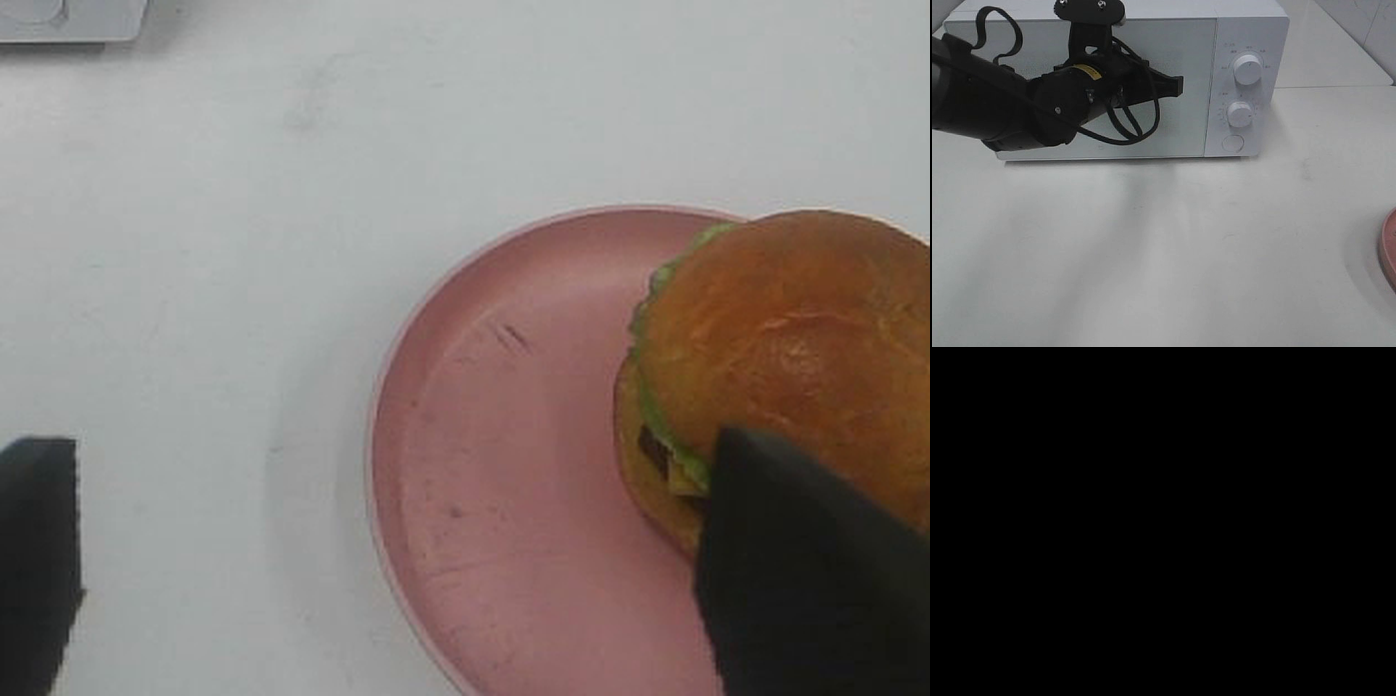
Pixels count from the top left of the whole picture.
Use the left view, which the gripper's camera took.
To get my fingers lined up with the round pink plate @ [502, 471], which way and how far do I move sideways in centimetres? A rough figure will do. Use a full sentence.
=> Centering the tool tip on the round pink plate @ [502, 471] calls for a sideways translation of 4 centimetres to the right.
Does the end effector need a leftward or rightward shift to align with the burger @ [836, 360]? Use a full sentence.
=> To reach the burger @ [836, 360], the hand has to go right.
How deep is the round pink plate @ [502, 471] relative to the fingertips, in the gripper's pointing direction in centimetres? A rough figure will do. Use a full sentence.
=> In the gripper's forward direction, the gap from the tips to the round pink plate @ [502, 471] measures 22 centimetres.
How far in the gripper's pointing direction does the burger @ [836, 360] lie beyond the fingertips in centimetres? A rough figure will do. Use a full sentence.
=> Depth-wise, along the approach, the burger @ [836, 360] lies in front of the fingers by 16 centimetres.
